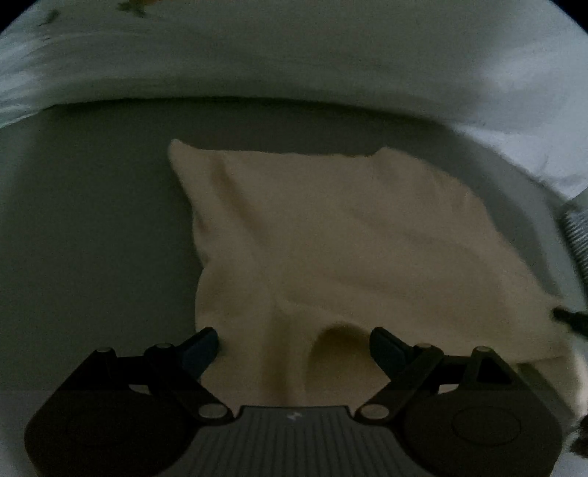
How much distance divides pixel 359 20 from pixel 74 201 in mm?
314

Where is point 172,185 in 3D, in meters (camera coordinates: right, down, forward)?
(-0.109, -0.058, 0.220)

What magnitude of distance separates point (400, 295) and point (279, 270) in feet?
0.33

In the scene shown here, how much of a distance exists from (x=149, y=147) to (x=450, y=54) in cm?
34.4

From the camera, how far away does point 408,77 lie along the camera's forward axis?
257 mm

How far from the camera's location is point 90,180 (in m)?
0.20

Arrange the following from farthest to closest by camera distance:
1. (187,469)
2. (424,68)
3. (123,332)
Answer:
(424,68) → (123,332) → (187,469)

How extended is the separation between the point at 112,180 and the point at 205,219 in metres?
0.12

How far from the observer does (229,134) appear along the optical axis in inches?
10.19

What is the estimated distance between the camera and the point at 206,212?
193 mm

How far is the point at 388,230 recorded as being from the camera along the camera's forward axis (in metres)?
0.24

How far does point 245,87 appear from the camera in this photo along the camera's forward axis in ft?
0.85

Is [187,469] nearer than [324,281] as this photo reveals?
Yes

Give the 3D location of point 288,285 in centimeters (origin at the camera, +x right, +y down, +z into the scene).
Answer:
(-0.5, 2.4, 19.2)

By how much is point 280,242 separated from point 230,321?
0.07 meters

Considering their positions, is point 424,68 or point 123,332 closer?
point 123,332

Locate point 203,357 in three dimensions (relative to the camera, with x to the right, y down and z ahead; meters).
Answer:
(-0.042, 0.048, 0.113)

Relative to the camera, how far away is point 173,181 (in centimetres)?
22.2

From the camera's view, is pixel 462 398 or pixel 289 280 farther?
pixel 289 280

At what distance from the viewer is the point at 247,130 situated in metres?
0.27

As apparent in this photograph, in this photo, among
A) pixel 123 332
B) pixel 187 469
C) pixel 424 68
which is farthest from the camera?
pixel 424 68

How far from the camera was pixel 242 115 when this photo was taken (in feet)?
0.90

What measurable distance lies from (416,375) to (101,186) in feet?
0.90
